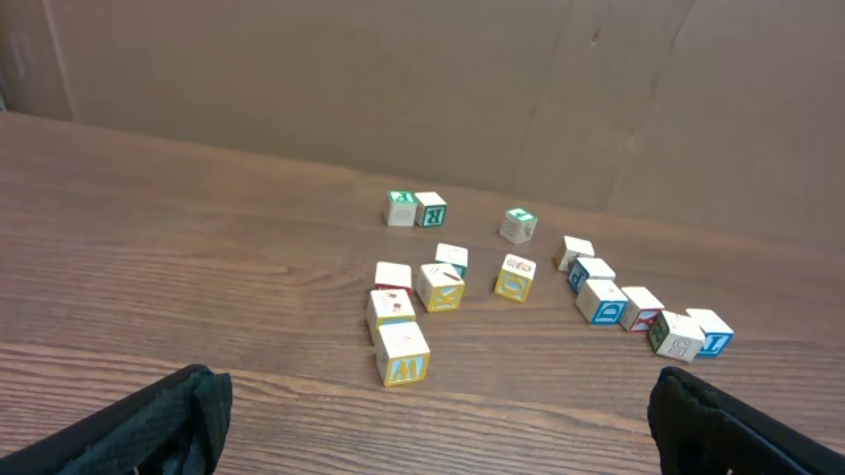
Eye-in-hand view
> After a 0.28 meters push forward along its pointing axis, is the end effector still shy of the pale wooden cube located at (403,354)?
no
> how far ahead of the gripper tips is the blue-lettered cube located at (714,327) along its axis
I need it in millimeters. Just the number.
233
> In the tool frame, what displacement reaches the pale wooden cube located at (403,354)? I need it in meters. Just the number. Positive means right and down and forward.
[-0.014, 0.125, 0.154]
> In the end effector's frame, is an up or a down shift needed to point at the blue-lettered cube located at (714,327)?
down
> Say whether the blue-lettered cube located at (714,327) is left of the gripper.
no
